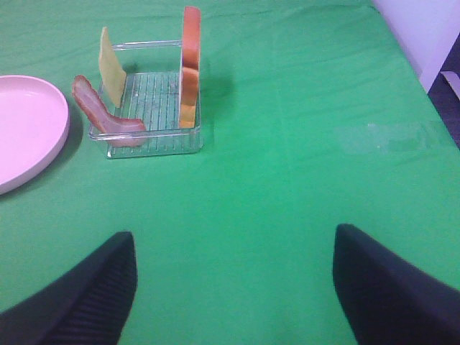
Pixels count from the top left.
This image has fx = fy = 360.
Input: what sideways move puts the gripper in line with the bacon strip at (88, 100)?
[A] right by 16.0 cm
[B] left by 16.0 cm
Output: B
Input: How far forward is the bacon strip at (88, 100), measured from the fingertips along where the gripper points?
[A] 32.5 cm
[B] 18.3 cm
Output: A
